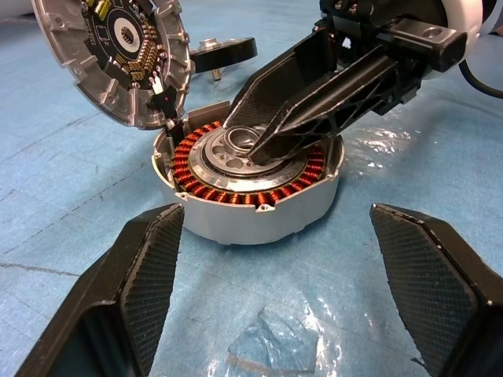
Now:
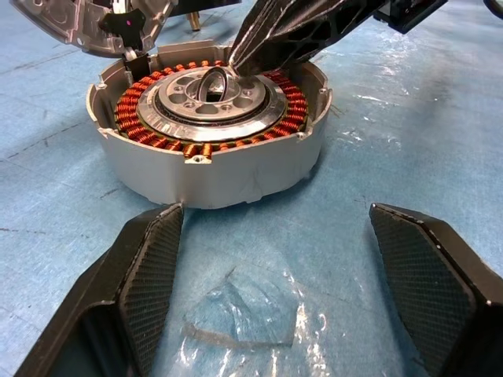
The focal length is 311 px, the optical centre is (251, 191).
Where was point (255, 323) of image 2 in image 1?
[284, 353]
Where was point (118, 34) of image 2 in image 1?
[160, 110]
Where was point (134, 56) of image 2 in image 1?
[173, 125]
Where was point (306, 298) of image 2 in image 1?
[325, 332]
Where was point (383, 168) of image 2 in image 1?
hidden
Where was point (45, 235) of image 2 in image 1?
hidden
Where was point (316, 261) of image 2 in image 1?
[332, 299]
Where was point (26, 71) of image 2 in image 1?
[76, 127]
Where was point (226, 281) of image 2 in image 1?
[259, 318]
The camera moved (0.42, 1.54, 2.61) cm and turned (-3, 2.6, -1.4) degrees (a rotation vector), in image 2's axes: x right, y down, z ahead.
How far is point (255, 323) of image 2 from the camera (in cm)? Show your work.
Match in image 1: (284, 353)
Lens distortion: small
Corrected for the turn = (284, 353) rotated by (3, -2.6, 1.4) degrees = (265, 333)
Parallax in x = 265 - 255 = 10 px
Pixels from centre = 265 - 251 = 14 px
Depth = (focal length * move right - pixels from centre * move ahead) / parallax = (311 * 0.42 - 14 * 2.61) / 10 = (130.62 - 36.54) / 10 = 94.08 / 10 = 9.4 cm
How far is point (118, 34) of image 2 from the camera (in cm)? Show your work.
Match in image 1: (160, 110)
Lens distortion: small
Corrected for the turn = (160, 110) rotated by (3, -2.6, 1.4) degrees = (145, 89)
Parallax in y = 89 - 34 = 55 px
Pixels from centre = 89 - 191 = -102 px
Depth = (focal length * move down - pixels from centre * move ahead) / parallax = (311 * 1.54 - (-102) * 2.61) / 55 = (478.94 - (-266.22)) / 55 = 745.16 / 55 = 13.5 cm
